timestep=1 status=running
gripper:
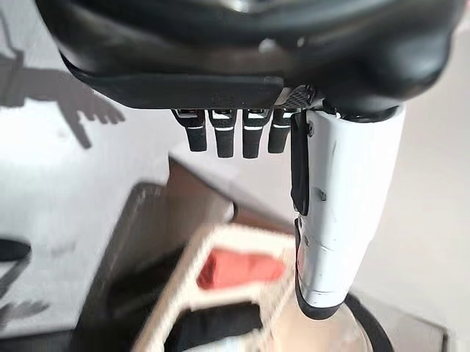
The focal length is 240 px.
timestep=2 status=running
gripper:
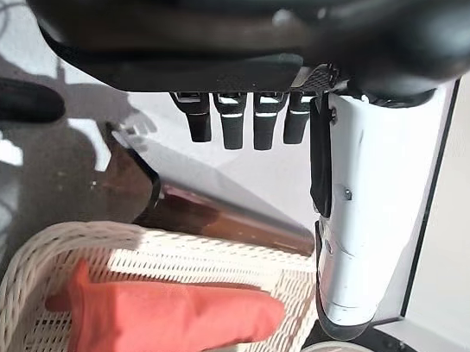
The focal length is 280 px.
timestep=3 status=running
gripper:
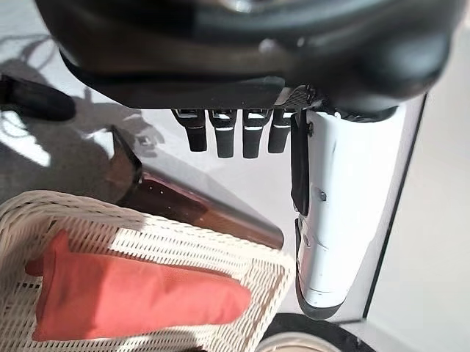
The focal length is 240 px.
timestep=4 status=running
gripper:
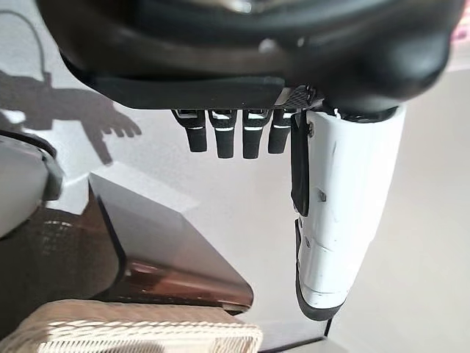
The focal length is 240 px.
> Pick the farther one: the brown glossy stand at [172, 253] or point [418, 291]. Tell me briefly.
Point [418, 291] is the more distant one.
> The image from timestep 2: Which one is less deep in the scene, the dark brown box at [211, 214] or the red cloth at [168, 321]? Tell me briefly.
The closer one is the red cloth.
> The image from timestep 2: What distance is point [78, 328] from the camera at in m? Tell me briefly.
That's 0.227 meters.
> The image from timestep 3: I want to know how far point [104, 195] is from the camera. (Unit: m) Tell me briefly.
0.559 meters or so.
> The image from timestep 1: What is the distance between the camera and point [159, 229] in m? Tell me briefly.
The camera is 0.719 meters from point [159, 229].
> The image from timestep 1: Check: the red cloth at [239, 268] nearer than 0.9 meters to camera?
yes
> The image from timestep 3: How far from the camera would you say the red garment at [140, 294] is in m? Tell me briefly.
I'd estimate 0.244 meters.
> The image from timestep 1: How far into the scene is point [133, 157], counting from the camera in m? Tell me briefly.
Around 0.621 meters.
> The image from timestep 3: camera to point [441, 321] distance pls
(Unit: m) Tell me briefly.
The depth is 1.143 meters.
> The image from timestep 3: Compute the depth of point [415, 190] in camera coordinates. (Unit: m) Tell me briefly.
The depth is 1.337 meters.
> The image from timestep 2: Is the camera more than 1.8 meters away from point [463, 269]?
no
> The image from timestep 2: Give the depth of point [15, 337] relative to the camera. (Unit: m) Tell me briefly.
0.224 meters or so.
